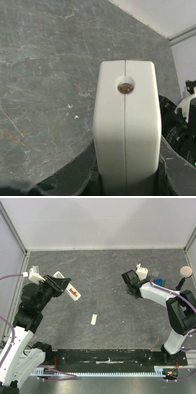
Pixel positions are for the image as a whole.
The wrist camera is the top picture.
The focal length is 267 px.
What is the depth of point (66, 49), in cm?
55.0
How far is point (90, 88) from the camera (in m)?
0.573
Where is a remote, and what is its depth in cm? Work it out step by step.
Pixel: (125, 126)
Opposite edges: (96, 154), (159, 154)
Span in pixels = 159 - 96 = 63 px
Real span ≈ 2.0 cm
Depth = focal length · real span / span in pixels = 267 · 2.0 / 63 = 8.5 cm
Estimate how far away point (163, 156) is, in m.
0.101
